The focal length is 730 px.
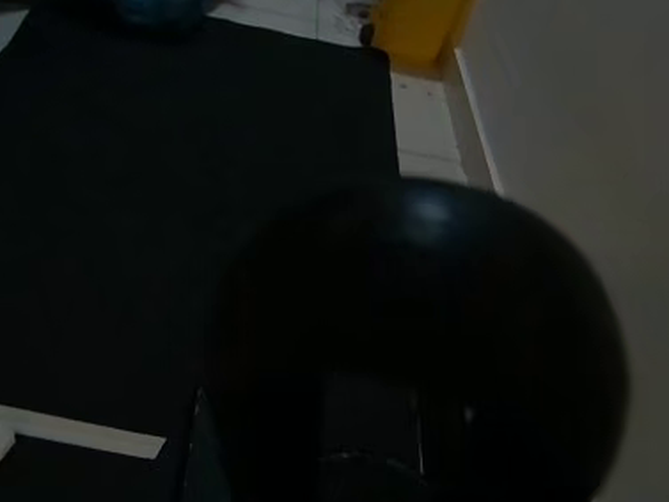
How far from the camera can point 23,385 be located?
95.5 centimetres

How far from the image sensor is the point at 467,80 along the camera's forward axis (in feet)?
5.540

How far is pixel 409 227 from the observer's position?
98mm

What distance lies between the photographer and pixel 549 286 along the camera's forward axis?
0.314 feet

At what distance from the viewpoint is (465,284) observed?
9.4cm

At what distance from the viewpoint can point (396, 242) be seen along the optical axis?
97 mm

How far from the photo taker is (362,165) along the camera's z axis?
1.518 m

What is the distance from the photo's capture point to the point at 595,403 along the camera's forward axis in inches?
3.91

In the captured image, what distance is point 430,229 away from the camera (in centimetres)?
9.7
